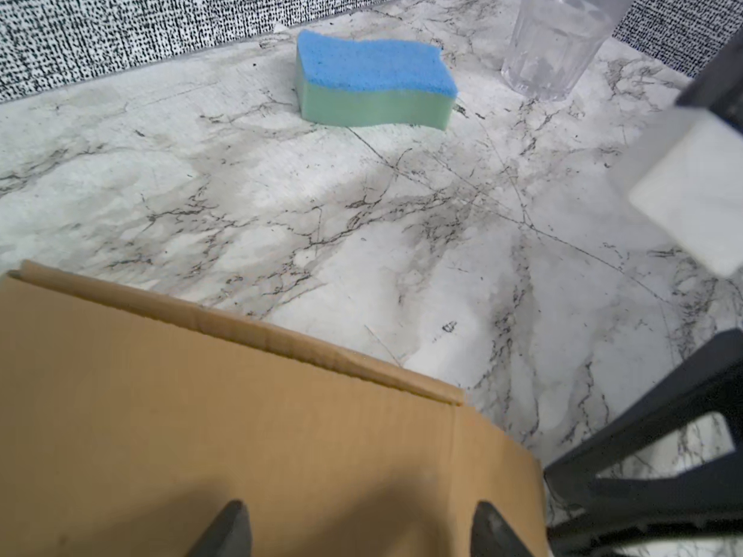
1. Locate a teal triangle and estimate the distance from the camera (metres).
no teal triangle in view
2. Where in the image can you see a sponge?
(x=373, y=70)
